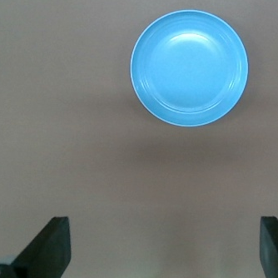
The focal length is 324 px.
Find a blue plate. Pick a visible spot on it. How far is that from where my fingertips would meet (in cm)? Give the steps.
Where the fingertips would meet: at (166, 223), depth ≈ 16.4 cm
Blue plate: at (189, 68), depth ≈ 56.1 cm
Forward = object depth − fingertip depth = 56.1 − 16.4 = 39.7 cm
Right of the fingertips ≈ 1.5 cm
Down from the fingertips ≈ -12.0 cm
Total distance = √(forward² + right² + down²) = √(39.7² + 1.5² + (-12.0)²) = 41.5 cm
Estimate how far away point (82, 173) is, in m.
0.610
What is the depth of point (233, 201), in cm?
62.4
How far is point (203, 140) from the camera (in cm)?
59.7
